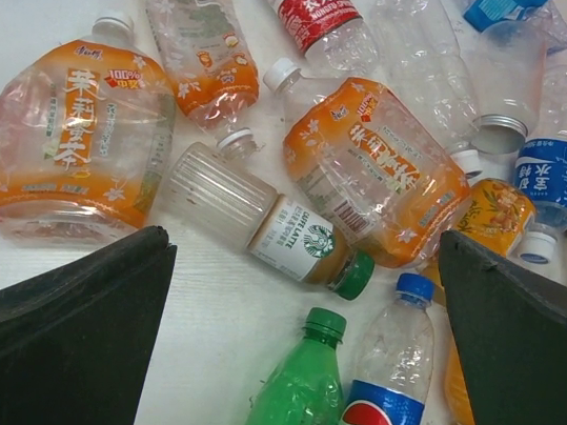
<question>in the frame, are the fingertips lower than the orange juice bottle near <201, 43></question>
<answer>Yes.</answer>
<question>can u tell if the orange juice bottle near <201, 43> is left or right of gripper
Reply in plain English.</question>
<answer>Left!</answer>
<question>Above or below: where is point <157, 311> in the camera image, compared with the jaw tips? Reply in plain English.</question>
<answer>Point <157, 311> appears below the jaw tips in the camera image.</answer>
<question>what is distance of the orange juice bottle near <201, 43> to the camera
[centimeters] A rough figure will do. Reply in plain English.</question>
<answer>Looks like 38 cm.</answer>
